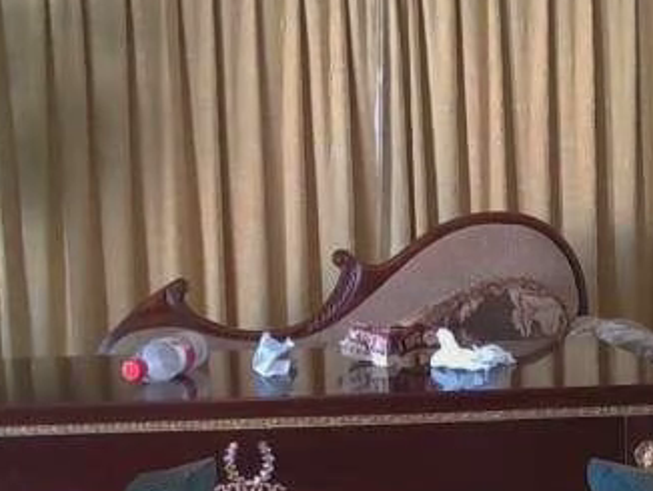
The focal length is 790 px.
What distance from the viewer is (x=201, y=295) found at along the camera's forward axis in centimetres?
323.4

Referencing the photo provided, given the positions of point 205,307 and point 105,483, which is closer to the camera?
point 105,483

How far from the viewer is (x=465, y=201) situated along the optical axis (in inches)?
126.45

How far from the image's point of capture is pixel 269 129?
10.614ft

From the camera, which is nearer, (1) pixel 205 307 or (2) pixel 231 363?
(2) pixel 231 363

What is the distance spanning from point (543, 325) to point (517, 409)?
1356 millimetres

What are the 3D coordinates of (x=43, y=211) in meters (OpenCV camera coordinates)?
(-1.152, -0.135, 3.272)

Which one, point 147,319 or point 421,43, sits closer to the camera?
point 147,319

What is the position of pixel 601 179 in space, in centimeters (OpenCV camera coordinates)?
(112.6, -26.9, 317.0)

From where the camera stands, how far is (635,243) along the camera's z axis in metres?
3.15

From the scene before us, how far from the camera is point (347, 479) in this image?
3.415 ft

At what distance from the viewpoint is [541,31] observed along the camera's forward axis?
317.7 cm

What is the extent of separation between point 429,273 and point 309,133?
0.93 m

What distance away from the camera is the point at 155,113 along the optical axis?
3.24 meters

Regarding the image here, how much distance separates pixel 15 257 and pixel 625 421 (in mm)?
2813

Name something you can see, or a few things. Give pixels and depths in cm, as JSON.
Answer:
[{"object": "bottle", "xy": [165, 359], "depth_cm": 118.5}, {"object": "table", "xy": [337, 419], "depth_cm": 103.5}]

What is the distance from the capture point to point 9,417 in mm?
1071

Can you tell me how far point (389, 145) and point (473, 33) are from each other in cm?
56.9
